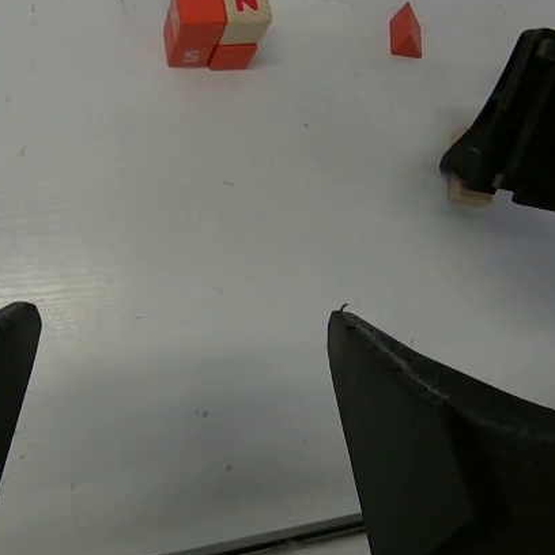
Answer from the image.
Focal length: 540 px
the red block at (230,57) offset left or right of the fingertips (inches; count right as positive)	+1.0
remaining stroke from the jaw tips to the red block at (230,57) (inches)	10.7
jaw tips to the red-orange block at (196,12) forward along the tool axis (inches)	9.8
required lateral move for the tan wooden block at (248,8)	right
